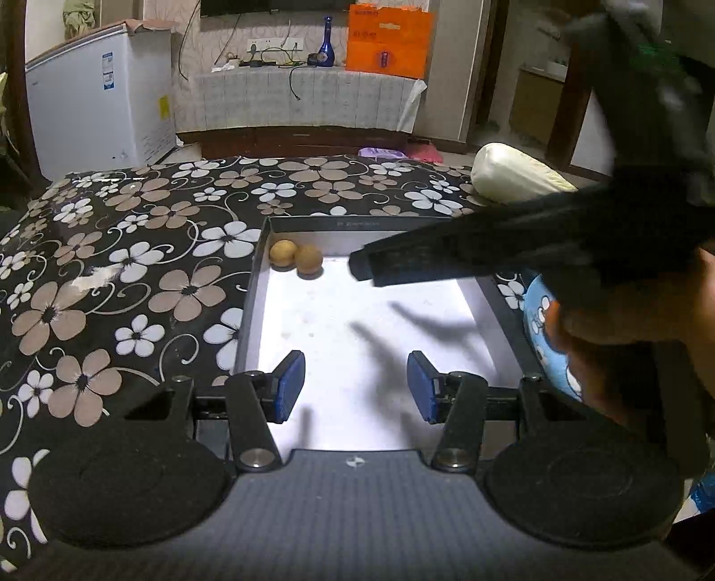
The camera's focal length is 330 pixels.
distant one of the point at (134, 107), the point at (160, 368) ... the point at (134, 107)
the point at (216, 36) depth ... 59 inches
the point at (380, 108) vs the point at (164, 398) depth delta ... 58 inches
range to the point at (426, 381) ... 5 inches
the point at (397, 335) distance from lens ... 9 inches
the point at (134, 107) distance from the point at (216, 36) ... 28 inches
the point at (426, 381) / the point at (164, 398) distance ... 4 inches
